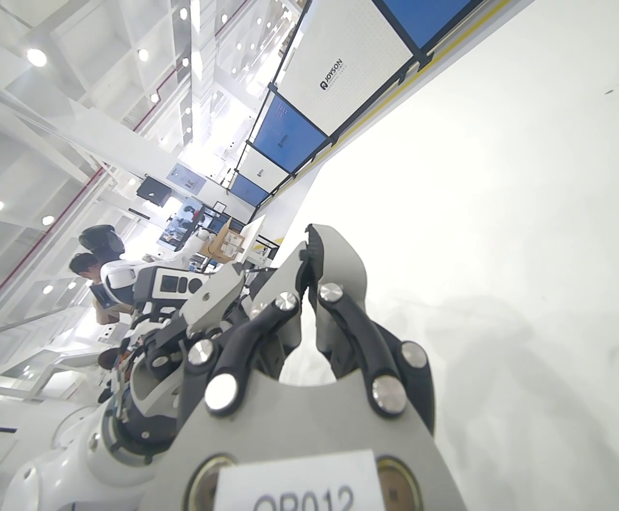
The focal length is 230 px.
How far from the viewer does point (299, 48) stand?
216.7 cm

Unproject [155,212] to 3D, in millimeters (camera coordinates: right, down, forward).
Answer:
(-3664, -743, 5014)

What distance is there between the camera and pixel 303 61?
2264mm

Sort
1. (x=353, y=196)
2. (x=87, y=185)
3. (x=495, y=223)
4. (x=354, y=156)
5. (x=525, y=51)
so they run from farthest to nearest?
(x=87, y=185) > (x=354, y=156) > (x=353, y=196) > (x=525, y=51) > (x=495, y=223)

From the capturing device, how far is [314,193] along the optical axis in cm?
60.1

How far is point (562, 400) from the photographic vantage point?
10.5 cm

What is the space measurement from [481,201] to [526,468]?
6.95 inches

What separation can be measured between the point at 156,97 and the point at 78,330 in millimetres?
5639

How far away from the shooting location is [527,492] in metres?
0.099

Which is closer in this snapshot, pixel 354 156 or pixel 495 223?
pixel 495 223

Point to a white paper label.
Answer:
(299, 488)

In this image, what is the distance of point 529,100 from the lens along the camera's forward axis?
20.0cm

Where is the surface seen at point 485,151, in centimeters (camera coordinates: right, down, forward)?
(16.9, -9.1, 21.4)

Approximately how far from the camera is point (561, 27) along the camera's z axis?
0.681 feet

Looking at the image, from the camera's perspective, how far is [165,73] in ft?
16.967

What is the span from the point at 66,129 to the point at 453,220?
5865 millimetres

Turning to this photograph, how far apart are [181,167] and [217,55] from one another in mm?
3019

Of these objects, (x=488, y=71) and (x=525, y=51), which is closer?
(x=525, y=51)
